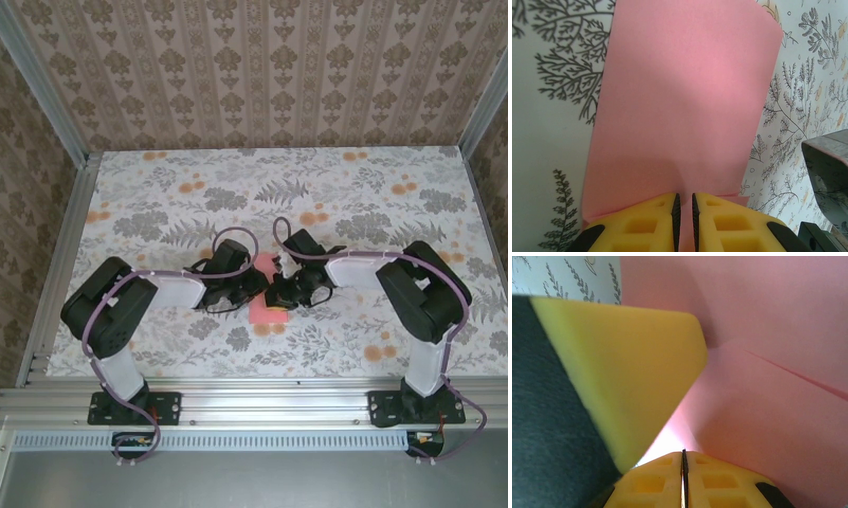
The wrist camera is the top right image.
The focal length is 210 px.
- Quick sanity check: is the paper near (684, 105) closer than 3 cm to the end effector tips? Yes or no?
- No.
